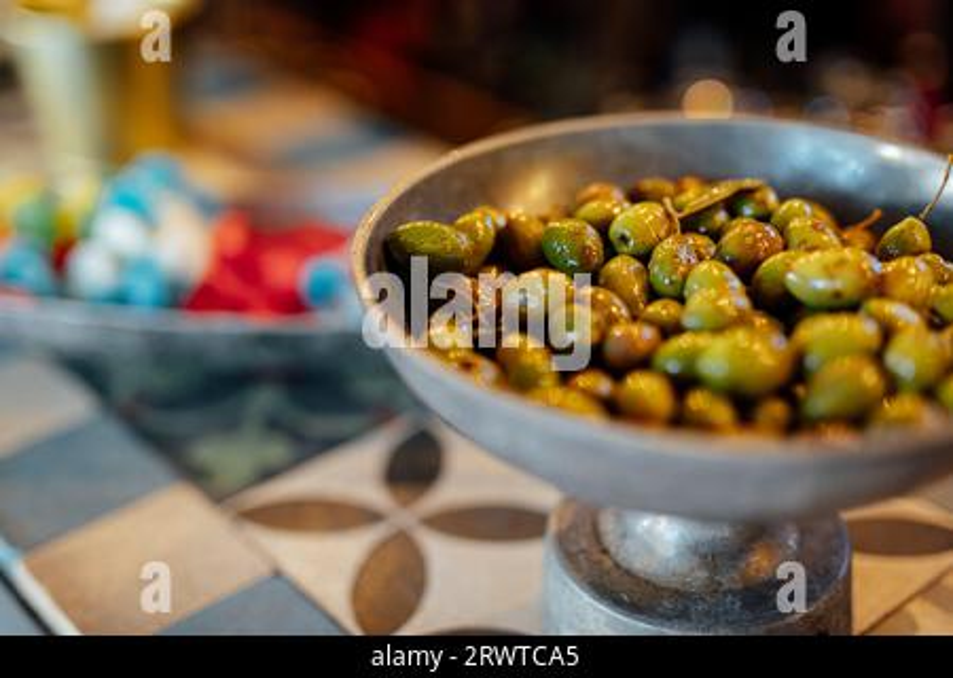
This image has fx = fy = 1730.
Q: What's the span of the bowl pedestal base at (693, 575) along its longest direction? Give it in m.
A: 0.084m
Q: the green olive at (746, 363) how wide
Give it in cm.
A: 1.7cm
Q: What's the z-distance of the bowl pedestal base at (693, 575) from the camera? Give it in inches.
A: 18.9in
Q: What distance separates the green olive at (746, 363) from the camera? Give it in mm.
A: 429mm
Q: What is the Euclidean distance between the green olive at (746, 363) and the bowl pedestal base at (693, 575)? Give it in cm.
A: 7.8cm
